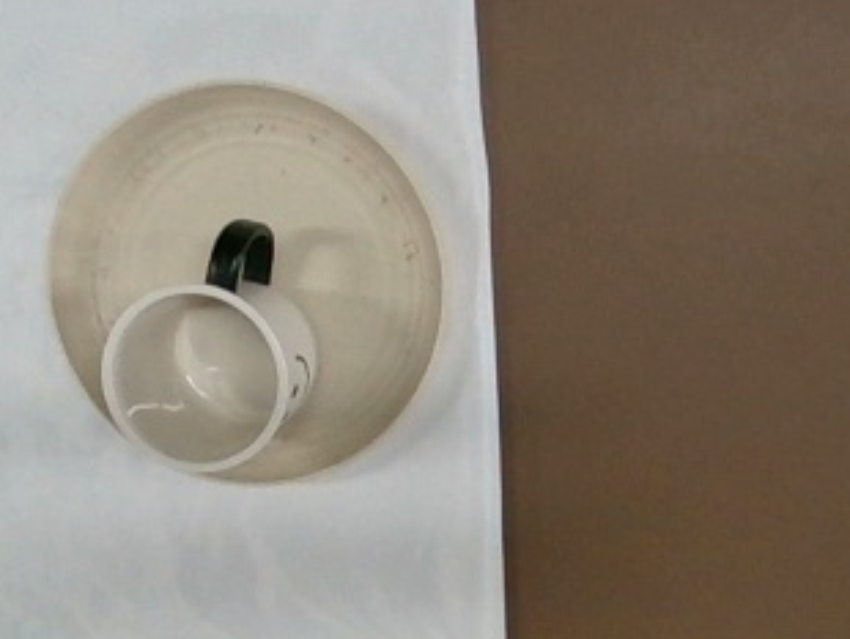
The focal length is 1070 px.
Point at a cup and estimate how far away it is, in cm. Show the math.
Pixel: (207, 363)
Opposite edges: (127, 434), (292, 299)
Size in pixels = √((292 - 127)² + (434 - 299)²) = 213 px
Physical size ≈ 11.2 cm
Depth = focal length · physical size / size in pixels = 1070 · 11.2 / 213 = 56.3 cm
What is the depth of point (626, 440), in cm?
62.3
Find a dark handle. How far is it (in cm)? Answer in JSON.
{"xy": [242, 253], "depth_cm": 54.6}
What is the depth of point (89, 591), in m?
0.650
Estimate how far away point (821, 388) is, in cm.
61.4
